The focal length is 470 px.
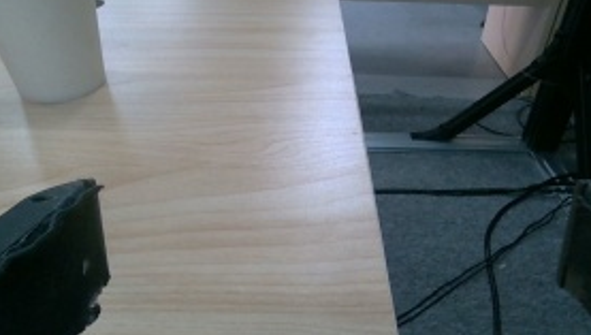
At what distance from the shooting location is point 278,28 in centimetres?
38.6

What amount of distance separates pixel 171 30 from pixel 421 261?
2.832 feet

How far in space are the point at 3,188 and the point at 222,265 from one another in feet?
0.389

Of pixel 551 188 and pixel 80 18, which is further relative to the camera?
pixel 551 188

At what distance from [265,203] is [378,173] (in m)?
1.154

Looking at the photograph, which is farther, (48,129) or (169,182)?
(48,129)

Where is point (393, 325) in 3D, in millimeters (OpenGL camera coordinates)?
(34, -54, -159)

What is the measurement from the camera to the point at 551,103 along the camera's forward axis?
51.85 inches

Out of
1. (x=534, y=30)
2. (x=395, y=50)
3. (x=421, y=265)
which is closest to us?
(x=421, y=265)

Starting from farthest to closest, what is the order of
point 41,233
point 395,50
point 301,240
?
point 395,50 > point 301,240 > point 41,233

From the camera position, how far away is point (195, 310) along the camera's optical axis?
0.536 feet

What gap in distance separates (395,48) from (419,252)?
1.205m

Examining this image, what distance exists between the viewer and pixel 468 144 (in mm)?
1430

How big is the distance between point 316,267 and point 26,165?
157mm

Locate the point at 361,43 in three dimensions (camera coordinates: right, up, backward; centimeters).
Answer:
(29.7, 55.6, -208.8)

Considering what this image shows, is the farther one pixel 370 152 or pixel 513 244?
pixel 370 152

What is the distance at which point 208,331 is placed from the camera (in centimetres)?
15.6

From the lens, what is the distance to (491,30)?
199.9 centimetres

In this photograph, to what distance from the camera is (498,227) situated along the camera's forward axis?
3.837 feet

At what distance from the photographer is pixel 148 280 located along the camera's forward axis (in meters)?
0.174

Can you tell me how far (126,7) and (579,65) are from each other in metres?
1.204

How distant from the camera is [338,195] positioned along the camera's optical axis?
0.215 m

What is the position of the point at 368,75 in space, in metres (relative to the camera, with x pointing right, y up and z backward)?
(0.284, 0.359, -1.819)
